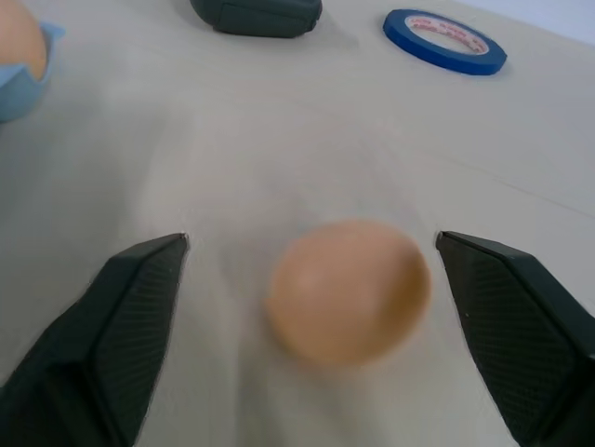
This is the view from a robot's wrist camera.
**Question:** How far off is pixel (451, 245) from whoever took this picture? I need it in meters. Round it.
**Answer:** Pixel (451, 245) sits about 0.10 m away.

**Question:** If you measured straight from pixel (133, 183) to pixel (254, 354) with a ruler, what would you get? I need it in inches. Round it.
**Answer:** About 4 in apart.

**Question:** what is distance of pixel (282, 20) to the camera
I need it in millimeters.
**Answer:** It's 267 mm away.

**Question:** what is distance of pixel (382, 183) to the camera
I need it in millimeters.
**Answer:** 188 mm.

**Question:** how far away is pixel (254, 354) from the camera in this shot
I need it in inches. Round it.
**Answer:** Depth: 5 in.

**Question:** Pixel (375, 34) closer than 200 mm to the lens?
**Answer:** No

